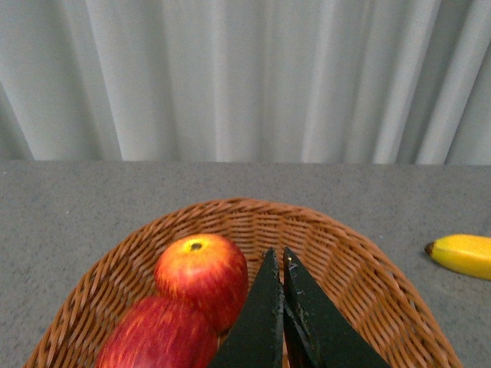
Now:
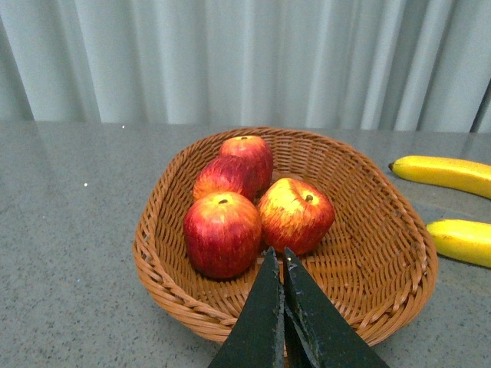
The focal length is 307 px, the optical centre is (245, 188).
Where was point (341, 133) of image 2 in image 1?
[349, 171]
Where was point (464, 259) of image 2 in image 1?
out of view
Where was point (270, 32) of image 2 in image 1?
[250, 39]
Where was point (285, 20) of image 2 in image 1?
[270, 21]
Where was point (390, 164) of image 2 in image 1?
[428, 246]
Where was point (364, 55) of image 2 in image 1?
[379, 66]
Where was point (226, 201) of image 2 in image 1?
out of view
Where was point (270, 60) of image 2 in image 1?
[252, 77]
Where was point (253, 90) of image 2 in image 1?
[231, 117]
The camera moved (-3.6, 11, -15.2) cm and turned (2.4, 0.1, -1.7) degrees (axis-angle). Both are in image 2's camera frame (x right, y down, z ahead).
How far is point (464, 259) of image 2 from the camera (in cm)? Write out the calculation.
Same point in image 1: out of view, so can't triangulate
Estimated depth ≈ 29.9 cm
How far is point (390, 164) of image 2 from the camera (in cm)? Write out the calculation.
Same point in image 1: (428, 246)
Lens distortion: small
Without the rotation = (428, 246) rotated by (-2.4, -0.1, 1.7) degrees = (427, 265)
Parallax in y = 265 - 164 = 101 px
Pixels from centre = 265 - 188 = 77 px
Depth = (focal length · move down - pixels from centre · move ahead) / parallax = (307 · 11 - 77 · (-15.2)) / 101 = (3377 - (-1170.4)) / 101 = 4547.4 / 101 = 45.0 cm
